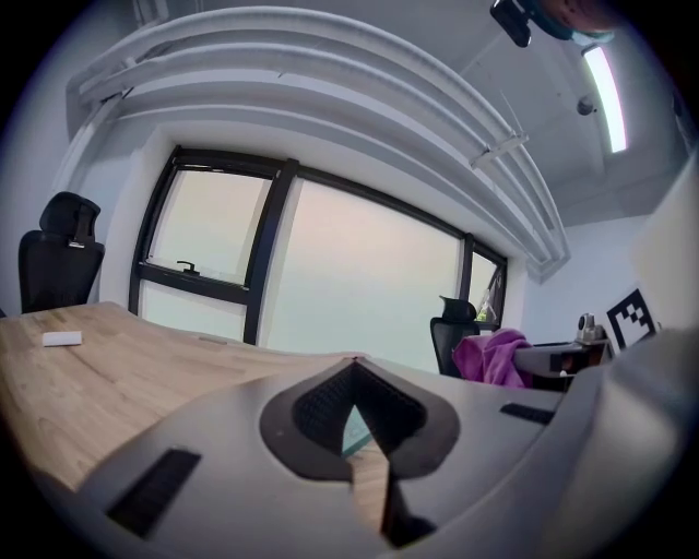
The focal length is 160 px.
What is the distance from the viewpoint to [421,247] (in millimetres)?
1263

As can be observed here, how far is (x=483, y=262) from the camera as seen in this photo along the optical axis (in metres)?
1.567

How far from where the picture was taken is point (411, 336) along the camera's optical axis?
4.012ft

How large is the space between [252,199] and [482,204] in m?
1.709

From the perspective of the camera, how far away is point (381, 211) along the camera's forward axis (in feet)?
3.842

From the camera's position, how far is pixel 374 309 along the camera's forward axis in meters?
1.138

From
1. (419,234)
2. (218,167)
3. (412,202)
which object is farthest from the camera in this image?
(419,234)

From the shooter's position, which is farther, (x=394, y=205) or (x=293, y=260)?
(x=394, y=205)

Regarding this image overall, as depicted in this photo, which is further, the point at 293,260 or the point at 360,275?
the point at 360,275

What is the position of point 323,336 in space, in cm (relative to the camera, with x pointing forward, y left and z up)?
(103.7, 17.4, -38.5)

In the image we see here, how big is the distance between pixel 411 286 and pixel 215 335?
1.242 m

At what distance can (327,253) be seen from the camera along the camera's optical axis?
1055 mm

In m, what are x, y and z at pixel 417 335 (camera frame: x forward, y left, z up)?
(1.241, -0.547, -0.468)

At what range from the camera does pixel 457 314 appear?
878mm

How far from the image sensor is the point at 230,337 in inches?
32.59

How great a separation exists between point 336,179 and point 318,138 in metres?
0.334

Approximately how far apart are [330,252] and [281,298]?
1.403 feet
